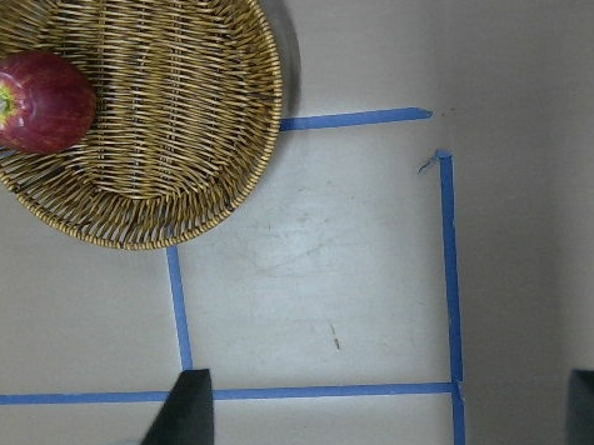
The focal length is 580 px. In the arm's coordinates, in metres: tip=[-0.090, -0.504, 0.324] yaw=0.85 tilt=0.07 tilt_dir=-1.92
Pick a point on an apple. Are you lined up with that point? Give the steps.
Apple: at (33, 103)
Where the gripper would land: (384, 152)
Gap right in the picture ≈ -0.243 m
Gap up in the picture ≈ 0.049 m
Picture right, in the arm's axes = (cos(yaw), sin(yaw)) = (cos(0.85), sin(0.85)) = (0.660, 0.751)
Picture up, in the arm's axes = (-sin(yaw), cos(yaw)) = (-0.751, 0.660)
Move = gap right × picture right + gap up × picture up = -0.243 × (0.660, 0.751) + 0.049 × (-0.751, 0.660) = (-0.197, -0.150) m
New position = tip + move = (-0.090, -0.504) + (-0.197, -0.150) = (-0.287, -0.654) m
Distance to move = √((-0.197)² + (-0.150)²) = 0.248 m
Lined up (within 0.02 m)? 0.248 ≥ 0.02, so no
